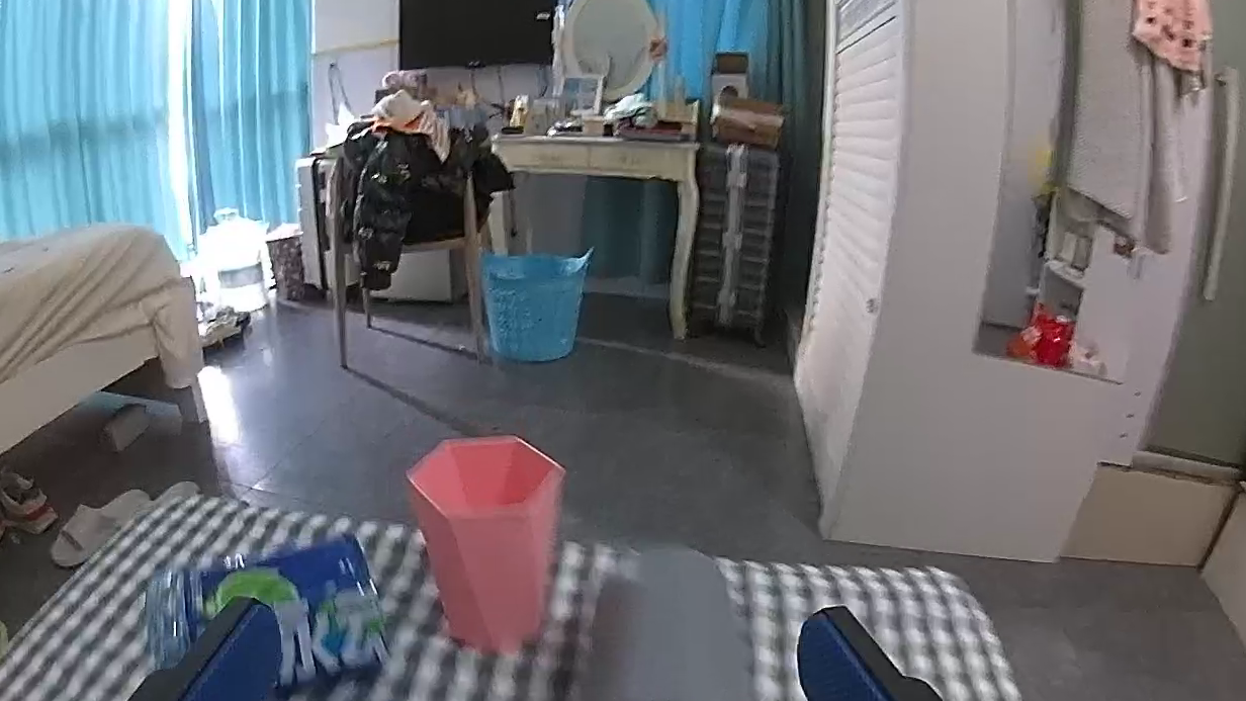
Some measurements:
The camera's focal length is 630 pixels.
The longest measurement of the pink cup is around 10.7 cm.
In reality, the pink cup is 6.2 cm wide.
The pink cup is at a depth of 31.9 cm.
